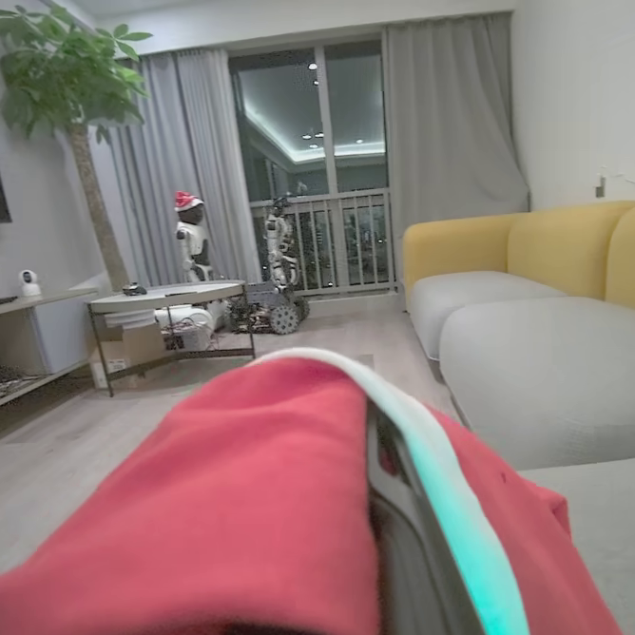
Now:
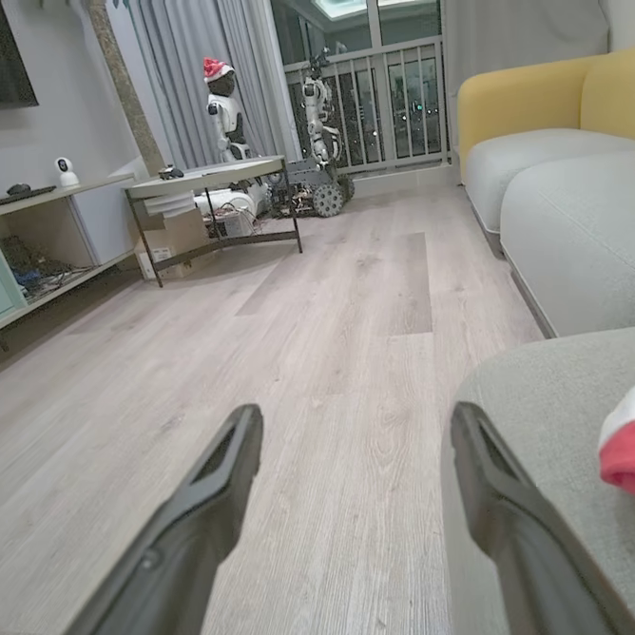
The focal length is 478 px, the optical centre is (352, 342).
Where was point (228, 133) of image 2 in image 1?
[193, 256]
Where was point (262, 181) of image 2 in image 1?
[223, 300]
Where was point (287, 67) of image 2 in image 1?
[252, 203]
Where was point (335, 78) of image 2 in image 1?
[295, 215]
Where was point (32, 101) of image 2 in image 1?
[6, 218]
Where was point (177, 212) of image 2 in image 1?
[136, 325]
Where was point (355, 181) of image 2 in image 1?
[311, 302]
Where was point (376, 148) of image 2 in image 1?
[331, 275]
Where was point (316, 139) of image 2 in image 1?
[275, 266]
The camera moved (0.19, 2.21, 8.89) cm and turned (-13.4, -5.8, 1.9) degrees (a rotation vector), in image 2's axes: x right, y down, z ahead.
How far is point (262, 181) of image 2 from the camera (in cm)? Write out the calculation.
Same point in image 1: (223, 300)
Lens distortion: small
With the camera's turn undone = (223, 300) rotated by (13.4, 5.8, -1.9) degrees = (266, 189)
Parallax in y = 189 - 181 = 8 px, too small to triangulate
Estimated depth ~ 364.1 cm
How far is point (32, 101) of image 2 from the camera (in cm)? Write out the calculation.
Same point in image 1: (6, 218)
Lens distortion: too large to triangulate
Estimated depth ~ 219.8 cm
